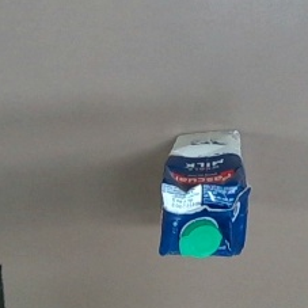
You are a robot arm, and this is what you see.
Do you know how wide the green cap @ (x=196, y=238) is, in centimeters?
3.5 centimetres.
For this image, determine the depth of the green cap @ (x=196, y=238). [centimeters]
41.6 centimetres.
